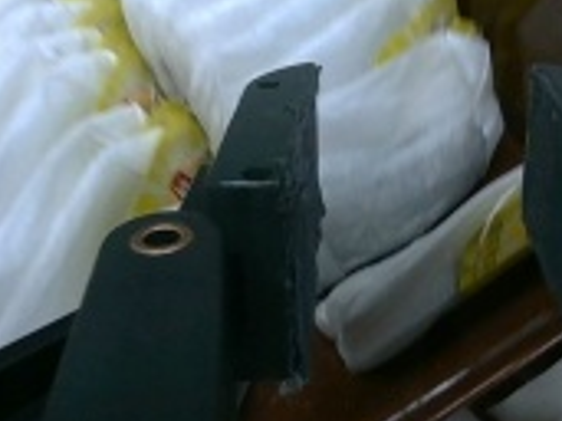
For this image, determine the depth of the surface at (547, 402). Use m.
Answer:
Around 0.113 meters.
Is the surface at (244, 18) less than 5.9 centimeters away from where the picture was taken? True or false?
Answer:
False.
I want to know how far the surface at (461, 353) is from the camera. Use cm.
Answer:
Around 11.9 centimeters.
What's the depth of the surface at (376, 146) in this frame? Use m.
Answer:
Around 0.132 meters.
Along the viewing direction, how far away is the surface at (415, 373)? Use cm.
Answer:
Around 12.3 centimeters.
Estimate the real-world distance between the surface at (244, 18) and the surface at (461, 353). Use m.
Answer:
Around 0.070 meters.
